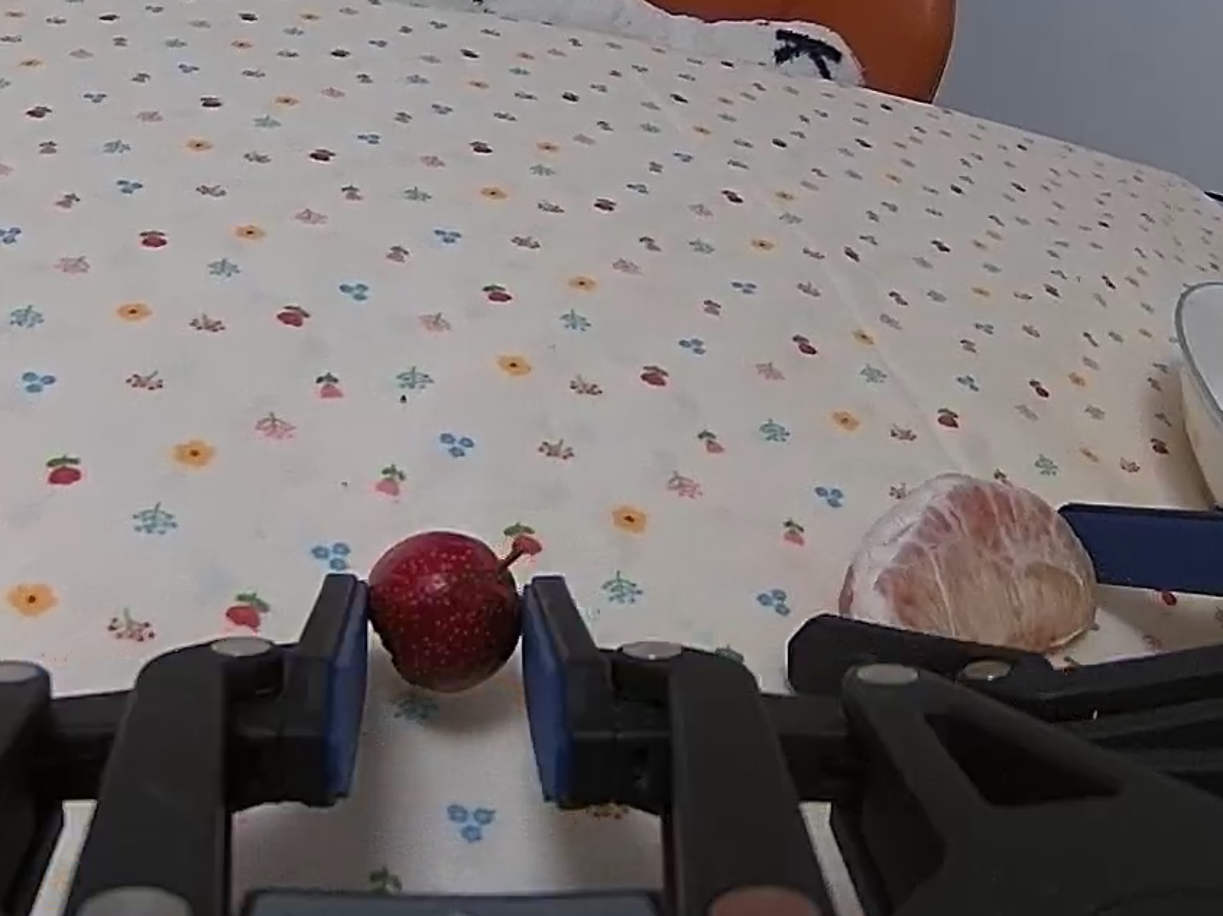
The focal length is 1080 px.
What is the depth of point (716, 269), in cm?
31.4
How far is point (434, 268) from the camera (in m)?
0.281
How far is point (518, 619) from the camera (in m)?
0.153
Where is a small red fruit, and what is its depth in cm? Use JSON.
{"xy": [441, 597], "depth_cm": 14.9}
